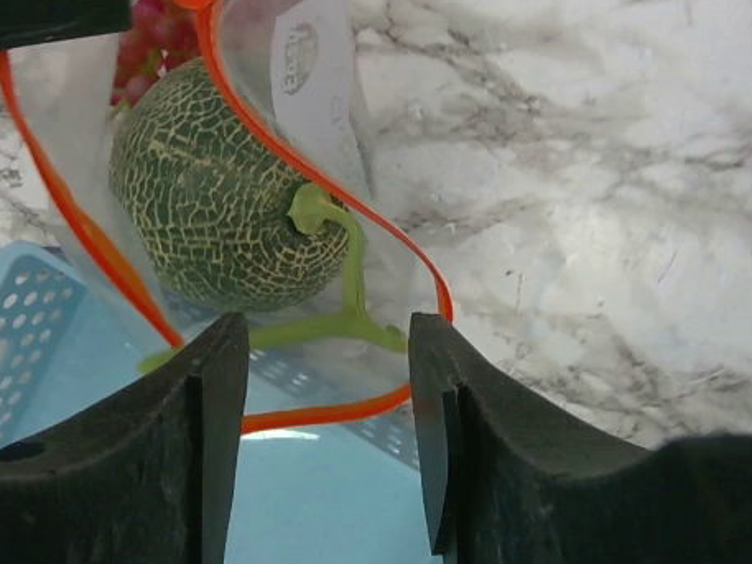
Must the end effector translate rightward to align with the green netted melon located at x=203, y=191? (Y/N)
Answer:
N
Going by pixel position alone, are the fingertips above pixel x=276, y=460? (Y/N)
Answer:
Y
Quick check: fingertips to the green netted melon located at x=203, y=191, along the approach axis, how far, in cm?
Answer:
6.2 centimeters
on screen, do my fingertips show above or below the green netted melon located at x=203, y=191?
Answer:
below
